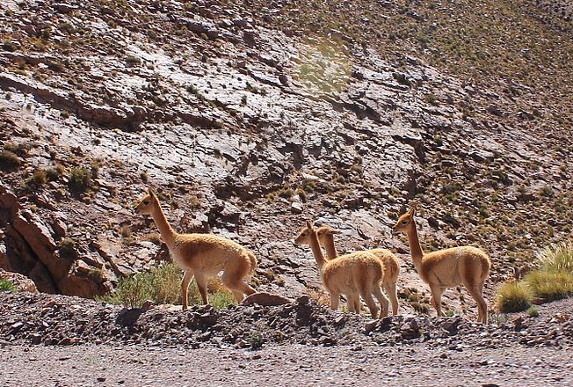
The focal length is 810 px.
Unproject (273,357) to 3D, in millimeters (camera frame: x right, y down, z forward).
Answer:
(-124, 1619, 8021)

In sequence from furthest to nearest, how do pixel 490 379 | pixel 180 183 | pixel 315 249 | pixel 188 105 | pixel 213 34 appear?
pixel 213 34 > pixel 188 105 > pixel 180 183 > pixel 315 249 > pixel 490 379

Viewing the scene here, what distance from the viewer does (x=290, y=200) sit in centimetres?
2374

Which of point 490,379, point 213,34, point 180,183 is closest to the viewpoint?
point 490,379

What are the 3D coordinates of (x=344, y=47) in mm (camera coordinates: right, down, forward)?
(2582, -6463, 35462)

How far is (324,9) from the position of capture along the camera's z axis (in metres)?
39.1

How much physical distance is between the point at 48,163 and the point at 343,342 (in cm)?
1397

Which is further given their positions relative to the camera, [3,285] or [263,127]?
[263,127]

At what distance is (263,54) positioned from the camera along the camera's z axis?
3222 centimetres

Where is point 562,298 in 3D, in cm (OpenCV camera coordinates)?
(623, 237, 1804)

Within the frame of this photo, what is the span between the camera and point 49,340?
9560 mm

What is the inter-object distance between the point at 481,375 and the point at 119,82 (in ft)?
69.2

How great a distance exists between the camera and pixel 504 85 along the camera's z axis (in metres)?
37.6

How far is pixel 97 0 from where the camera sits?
31.1 metres

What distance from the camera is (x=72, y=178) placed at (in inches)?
803

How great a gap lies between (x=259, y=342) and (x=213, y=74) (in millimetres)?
21592

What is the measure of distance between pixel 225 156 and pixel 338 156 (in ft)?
14.2

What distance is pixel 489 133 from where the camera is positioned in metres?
32.8

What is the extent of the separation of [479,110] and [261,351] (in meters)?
27.9

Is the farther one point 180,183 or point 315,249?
point 180,183

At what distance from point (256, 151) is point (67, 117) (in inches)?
227

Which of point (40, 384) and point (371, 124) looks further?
point (371, 124)

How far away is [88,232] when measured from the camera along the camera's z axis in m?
18.9
